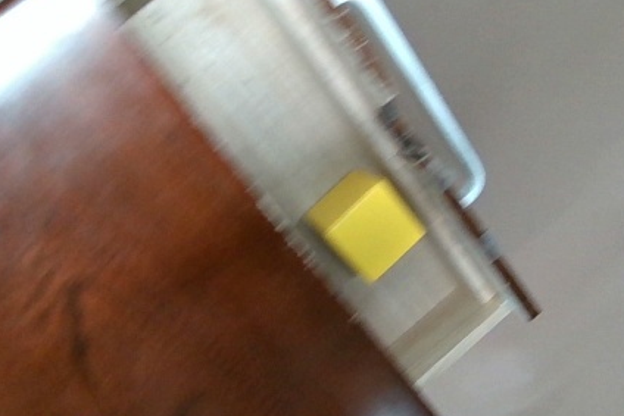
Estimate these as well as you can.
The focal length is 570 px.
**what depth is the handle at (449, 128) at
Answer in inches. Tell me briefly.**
The handle at (449, 128) sits 15.3 in from the camera.

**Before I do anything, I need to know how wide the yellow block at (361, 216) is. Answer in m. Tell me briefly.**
The width across the yellow block at (361, 216) works out to 0.062 m.

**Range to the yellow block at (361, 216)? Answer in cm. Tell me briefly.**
The estimated depth of the yellow block at (361, 216) from the camera is 35.5 cm.

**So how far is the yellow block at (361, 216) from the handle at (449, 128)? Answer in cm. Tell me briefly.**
The yellow block at (361, 216) and the handle at (449, 128) are 9.4 cm apart.

